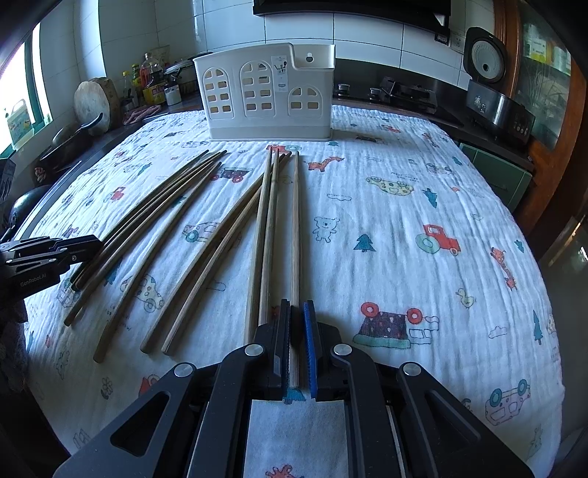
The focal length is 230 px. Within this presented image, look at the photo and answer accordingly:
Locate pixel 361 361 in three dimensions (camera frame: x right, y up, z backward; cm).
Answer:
(2.4, -3.9, -6.9)

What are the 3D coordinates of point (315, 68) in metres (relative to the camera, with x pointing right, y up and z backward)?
(0.028, 0.221, -0.210)

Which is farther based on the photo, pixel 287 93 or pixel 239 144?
pixel 239 144

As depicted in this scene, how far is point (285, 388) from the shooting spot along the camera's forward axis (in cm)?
6.8

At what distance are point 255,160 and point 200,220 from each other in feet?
0.351

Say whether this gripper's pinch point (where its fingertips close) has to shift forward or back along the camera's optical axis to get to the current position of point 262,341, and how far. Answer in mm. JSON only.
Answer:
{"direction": "back", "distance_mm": 42}

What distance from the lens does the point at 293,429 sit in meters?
0.086

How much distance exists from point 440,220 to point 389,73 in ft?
3.420

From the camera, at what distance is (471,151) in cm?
49.7

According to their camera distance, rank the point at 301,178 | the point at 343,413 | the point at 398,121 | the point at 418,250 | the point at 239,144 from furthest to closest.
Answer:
the point at 398,121 → the point at 239,144 → the point at 301,178 → the point at 418,250 → the point at 343,413

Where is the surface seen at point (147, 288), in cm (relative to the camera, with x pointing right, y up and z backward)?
(-10.7, -2.8, -14.0)

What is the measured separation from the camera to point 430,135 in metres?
0.334

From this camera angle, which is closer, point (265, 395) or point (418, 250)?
point (265, 395)

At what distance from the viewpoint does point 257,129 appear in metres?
0.286

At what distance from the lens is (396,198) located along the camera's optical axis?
19.8 cm

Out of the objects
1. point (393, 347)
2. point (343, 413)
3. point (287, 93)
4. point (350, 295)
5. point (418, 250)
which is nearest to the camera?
point (343, 413)

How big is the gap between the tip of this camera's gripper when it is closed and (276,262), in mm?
39

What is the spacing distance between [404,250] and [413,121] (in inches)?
16.07

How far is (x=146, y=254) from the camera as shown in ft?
0.505

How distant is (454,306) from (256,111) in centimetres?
31.3

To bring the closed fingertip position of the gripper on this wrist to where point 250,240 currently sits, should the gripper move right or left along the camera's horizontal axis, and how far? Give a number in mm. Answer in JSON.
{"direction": "left", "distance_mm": 33}

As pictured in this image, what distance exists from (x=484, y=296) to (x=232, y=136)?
36.1 centimetres

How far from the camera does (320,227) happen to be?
0.571 feet

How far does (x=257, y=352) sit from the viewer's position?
0.076 m

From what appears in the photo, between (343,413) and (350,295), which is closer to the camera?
(343,413)

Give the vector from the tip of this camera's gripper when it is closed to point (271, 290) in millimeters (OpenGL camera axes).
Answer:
(-15, 12, -11)

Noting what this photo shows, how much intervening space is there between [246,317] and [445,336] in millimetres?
125
